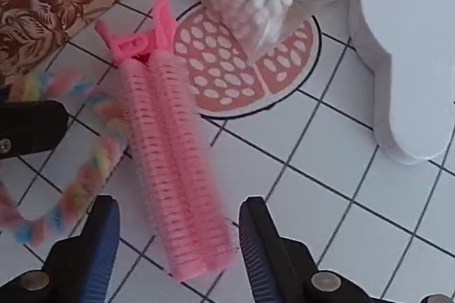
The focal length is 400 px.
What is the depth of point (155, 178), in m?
0.125
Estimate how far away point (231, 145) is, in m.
0.151
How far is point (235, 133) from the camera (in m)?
0.152
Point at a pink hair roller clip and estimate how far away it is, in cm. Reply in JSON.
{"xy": [174, 164], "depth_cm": 12.8}
